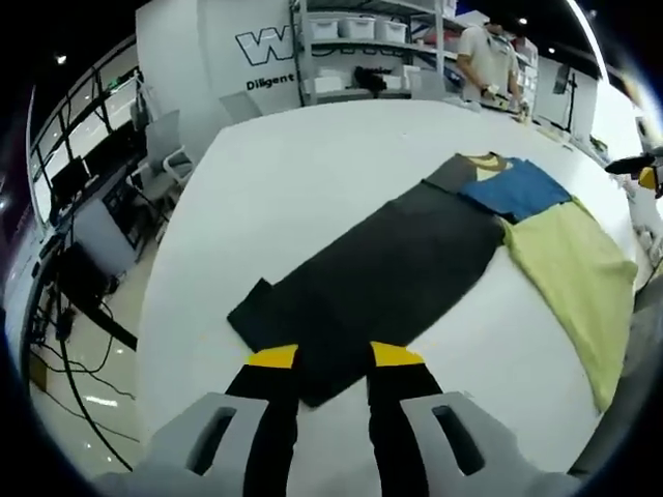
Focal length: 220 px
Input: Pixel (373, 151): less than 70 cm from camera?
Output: yes
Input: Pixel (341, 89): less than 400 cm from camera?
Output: yes
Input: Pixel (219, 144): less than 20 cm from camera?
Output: no
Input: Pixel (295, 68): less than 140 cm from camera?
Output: no
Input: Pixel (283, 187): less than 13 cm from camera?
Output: no
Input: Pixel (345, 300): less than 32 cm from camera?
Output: yes
